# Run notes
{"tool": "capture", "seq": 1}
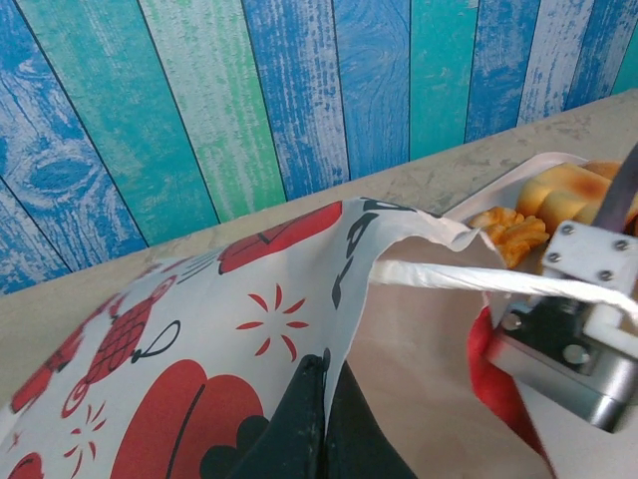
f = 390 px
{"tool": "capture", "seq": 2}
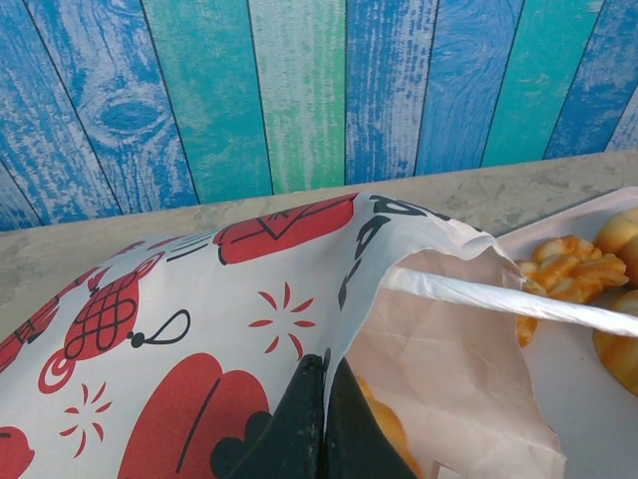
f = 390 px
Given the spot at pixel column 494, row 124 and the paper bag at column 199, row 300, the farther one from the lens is the spot at pixel column 494, row 124.
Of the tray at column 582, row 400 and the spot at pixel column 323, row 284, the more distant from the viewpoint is the tray at column 582, row 400.
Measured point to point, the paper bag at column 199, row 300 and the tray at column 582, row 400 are 0.30 m apart.
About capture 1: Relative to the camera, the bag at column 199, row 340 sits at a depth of 0.13 m.
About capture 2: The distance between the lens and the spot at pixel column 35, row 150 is 0.42 m.
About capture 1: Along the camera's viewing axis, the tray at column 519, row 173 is 0.48 m out.
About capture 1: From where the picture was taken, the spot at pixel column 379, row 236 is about 0.10 m away.
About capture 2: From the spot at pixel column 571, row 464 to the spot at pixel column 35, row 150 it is 0.56 m.
